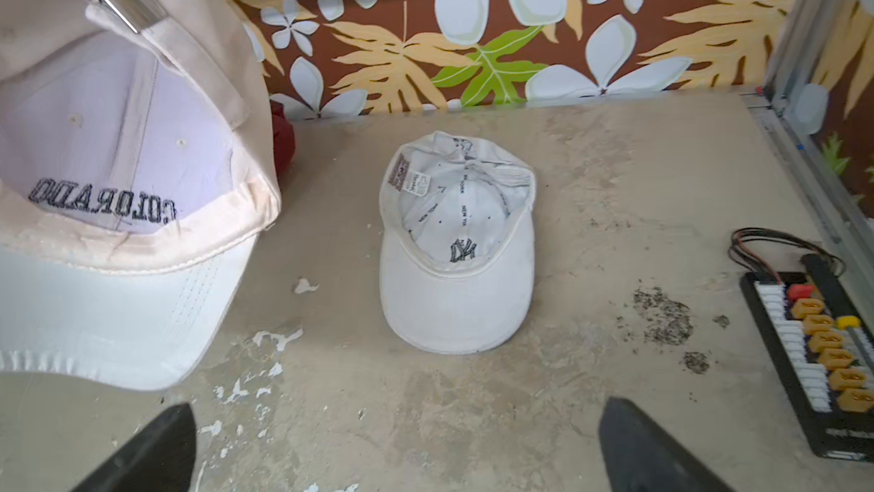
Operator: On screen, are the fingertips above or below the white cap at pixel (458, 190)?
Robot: below
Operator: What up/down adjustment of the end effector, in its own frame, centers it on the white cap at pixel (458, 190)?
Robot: 14.7 cm down
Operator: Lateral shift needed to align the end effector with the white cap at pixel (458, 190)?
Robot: 7.5 cm right
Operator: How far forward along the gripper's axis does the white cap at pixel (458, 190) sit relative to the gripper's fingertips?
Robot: 41.0 cm
